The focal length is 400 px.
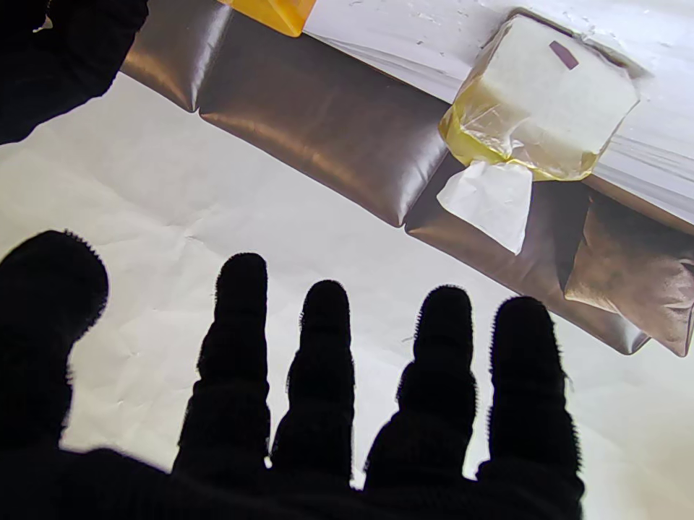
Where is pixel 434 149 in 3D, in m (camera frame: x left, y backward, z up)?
(-0.129, -0.615, 0.166)

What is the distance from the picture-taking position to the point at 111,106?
0.63m

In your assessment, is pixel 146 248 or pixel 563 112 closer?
pixel 563 112

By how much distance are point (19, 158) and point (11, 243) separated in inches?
6.51

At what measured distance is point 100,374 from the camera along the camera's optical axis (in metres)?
0.73

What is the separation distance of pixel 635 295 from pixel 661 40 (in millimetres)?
529

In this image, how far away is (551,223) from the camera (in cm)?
63.1

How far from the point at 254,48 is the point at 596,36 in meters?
0.51

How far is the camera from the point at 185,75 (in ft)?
2.02

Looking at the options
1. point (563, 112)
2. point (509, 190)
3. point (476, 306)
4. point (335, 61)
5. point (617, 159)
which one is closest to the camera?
point (563, 112)

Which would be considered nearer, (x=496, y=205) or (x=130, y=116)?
(x=496, y=205)

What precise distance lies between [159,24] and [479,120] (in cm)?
58.9

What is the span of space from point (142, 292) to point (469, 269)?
0.57 m

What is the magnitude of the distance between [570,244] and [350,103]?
1.291 feet

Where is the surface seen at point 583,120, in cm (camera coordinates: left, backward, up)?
(-14.0, -25.5, 8.3)

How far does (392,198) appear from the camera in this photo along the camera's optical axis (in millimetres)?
633

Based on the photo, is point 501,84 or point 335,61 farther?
point 335,61

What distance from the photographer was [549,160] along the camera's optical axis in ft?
0.86

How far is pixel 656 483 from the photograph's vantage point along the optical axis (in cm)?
67.4

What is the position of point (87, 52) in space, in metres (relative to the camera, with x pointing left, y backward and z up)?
(0.098, -0.138, 0.078)

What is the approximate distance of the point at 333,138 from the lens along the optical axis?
620 millimetres

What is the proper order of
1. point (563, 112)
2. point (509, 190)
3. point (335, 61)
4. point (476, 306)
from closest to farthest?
point (563, 112) → point (509, 190) → point (335, 61) → point (476, 306)

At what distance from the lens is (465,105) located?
0.27m
